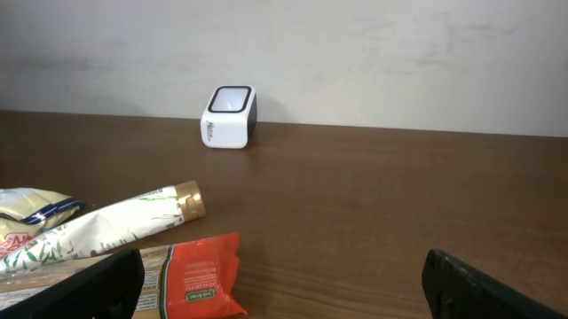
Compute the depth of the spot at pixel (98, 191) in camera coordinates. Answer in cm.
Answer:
44.7 centimetres
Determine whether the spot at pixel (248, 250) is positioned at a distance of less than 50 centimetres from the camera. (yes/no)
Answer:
yes
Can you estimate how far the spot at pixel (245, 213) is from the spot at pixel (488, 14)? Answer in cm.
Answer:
49.6 centimetres
